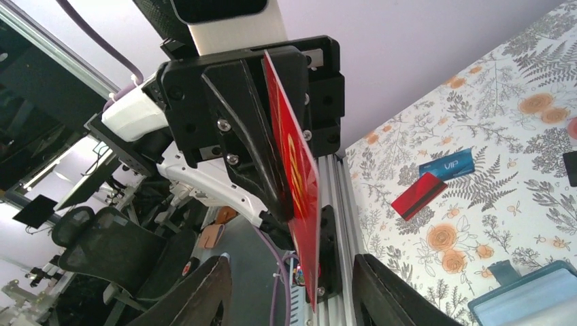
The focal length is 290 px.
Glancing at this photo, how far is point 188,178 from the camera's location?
0.469 metres

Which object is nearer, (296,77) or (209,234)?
(296,77)

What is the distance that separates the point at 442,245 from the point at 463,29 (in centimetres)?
46.1

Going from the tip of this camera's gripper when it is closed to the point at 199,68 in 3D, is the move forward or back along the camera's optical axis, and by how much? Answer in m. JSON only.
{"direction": "forward", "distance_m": 0.046}

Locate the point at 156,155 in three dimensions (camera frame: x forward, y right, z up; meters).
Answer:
(0.463, -0.212, 0.017)

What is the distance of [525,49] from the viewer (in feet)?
1.709

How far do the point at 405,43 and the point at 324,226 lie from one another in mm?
421

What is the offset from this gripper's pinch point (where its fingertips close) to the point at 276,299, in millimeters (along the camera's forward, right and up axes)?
(454, -27, -220)

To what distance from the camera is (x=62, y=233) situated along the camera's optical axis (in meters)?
1.974

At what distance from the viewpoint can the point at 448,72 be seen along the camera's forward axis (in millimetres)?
644

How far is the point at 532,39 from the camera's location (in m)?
0.527

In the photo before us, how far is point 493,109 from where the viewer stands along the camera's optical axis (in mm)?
485

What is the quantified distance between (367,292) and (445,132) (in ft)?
1.734

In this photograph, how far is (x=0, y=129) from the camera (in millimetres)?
3189

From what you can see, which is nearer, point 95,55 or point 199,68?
point 199,68

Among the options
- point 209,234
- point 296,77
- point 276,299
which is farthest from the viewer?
point 209,234

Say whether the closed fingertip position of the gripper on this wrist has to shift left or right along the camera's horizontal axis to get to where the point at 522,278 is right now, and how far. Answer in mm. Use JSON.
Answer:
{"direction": "right", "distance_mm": 245}

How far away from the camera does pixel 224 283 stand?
8.8 centimetres

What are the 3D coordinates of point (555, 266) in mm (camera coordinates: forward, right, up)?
(295, 271, -103)

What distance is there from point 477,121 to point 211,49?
19.40 inches

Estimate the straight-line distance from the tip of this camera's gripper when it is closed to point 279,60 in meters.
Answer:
0.093

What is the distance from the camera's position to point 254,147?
11.4 centimetres

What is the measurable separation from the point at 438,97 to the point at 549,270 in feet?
1.321

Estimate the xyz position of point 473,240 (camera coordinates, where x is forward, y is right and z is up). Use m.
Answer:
(0.372, 0.236, -0.097)

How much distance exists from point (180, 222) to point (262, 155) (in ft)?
7.517

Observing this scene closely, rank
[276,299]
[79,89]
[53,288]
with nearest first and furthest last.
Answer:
[276,299], [79,89], [53,288]

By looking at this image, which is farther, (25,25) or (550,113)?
(25,25)
